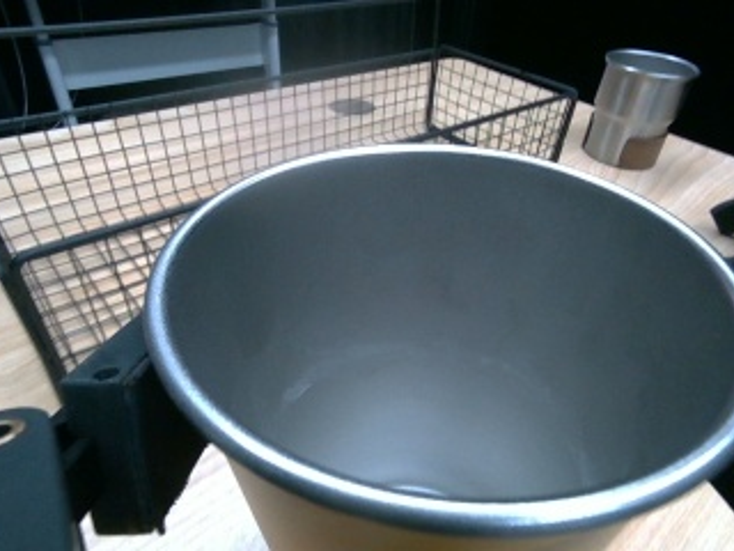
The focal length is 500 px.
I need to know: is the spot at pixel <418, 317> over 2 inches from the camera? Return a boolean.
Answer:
true
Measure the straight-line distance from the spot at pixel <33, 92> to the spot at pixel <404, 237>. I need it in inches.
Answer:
Somewhere around 82.5 inches.
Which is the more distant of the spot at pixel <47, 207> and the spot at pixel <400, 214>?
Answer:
The spot at pixel <47, 207> is more distant.
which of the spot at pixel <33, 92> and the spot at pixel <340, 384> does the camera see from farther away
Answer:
The spot at pixel <33, 92> is the more distant one.
